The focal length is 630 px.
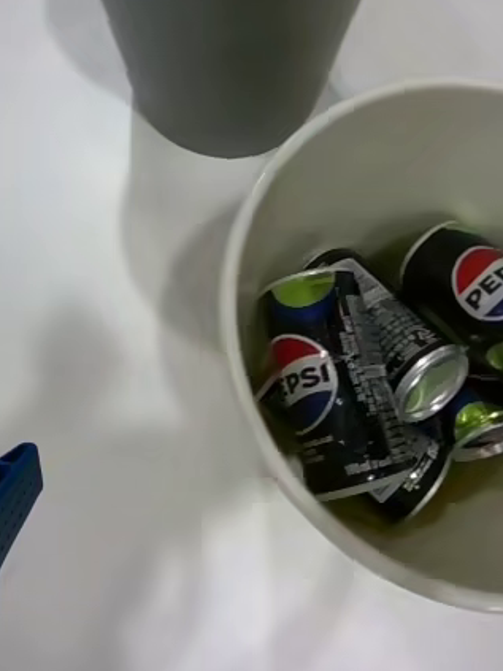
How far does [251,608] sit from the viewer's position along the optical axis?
413 millimetres

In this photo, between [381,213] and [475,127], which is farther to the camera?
[381,213]

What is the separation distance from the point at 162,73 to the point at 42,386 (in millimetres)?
226

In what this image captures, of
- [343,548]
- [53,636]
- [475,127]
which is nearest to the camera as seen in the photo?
[343,548]

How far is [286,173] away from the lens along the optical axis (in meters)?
0.250

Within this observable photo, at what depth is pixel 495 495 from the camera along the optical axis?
341 millimetres

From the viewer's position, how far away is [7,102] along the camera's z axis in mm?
489

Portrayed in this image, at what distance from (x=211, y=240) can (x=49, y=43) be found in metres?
0.223

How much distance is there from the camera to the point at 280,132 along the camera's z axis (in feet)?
1.553

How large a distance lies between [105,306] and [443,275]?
24.3cm

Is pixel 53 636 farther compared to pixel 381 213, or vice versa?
pixel 53 636

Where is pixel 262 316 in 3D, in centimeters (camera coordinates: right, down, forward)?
(0.6, -1.0, 31.4)

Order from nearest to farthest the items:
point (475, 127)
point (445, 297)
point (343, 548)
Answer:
point (343, 548), point (475, 127), point (445, 297)

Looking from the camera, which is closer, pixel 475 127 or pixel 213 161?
pixel 475 127

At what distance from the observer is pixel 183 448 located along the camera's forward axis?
0.435 m

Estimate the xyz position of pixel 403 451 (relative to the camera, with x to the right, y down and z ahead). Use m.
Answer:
(0.068, 0.051, 0.283)

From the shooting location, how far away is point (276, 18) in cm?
32.5

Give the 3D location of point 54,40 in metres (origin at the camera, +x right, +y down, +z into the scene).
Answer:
(-0.166, -0.248, 0.506)

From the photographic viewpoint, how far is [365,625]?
41.7cm

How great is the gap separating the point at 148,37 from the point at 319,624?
38.2 cm

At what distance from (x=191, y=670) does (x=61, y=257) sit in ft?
0.947

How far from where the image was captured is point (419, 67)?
1.735 feet

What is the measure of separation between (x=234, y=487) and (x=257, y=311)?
0.165 metres
